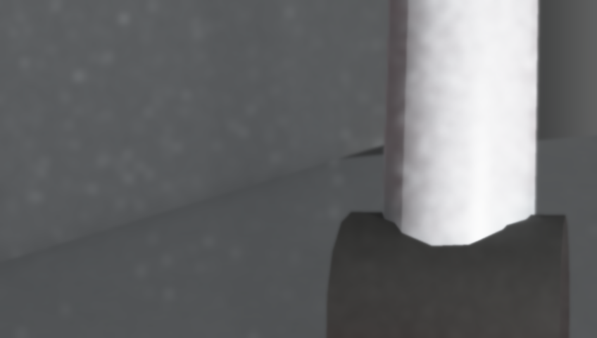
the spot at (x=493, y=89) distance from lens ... 0.45 m.
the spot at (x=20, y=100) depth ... 3.66 m.
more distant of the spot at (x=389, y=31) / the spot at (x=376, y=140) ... The spot at (x=376, y=140).
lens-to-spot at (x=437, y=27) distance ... 0.45 m.
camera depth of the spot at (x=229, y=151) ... 4.48 m.
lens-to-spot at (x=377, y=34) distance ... 5.22 m.
